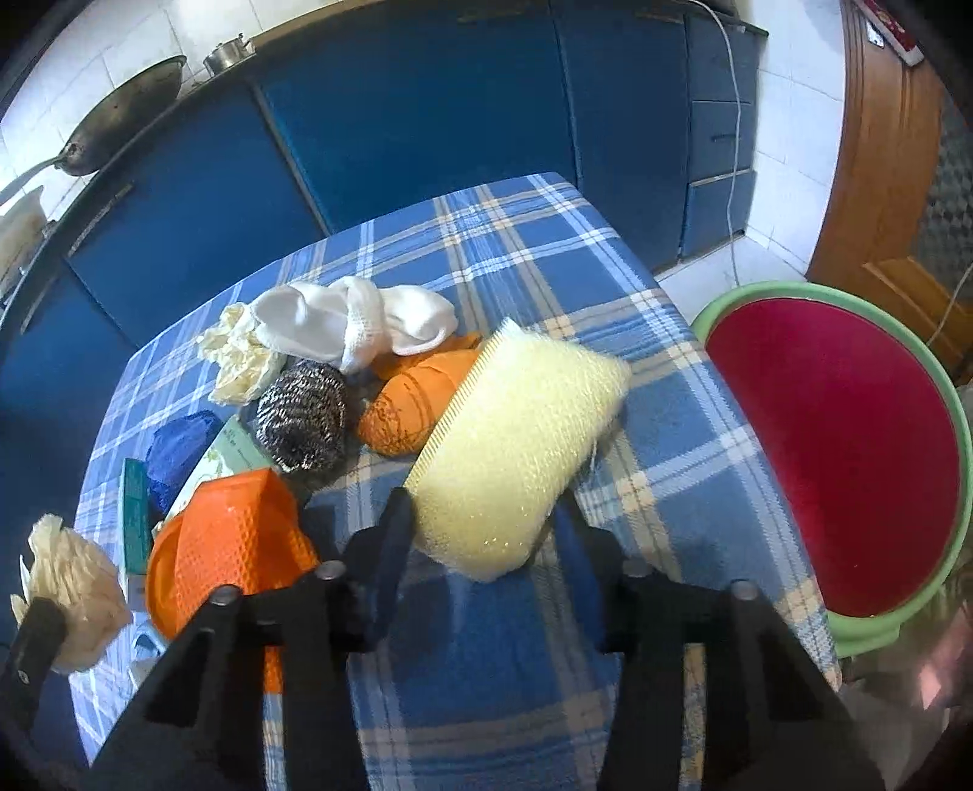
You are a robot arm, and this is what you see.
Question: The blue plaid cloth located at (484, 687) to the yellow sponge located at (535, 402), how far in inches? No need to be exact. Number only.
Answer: 4

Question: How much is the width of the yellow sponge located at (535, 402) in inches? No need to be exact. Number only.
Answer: 2

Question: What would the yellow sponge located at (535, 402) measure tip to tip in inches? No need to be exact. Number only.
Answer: 3

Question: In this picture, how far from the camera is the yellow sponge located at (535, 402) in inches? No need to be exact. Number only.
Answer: 5

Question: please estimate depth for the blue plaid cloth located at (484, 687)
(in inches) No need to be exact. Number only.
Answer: 4

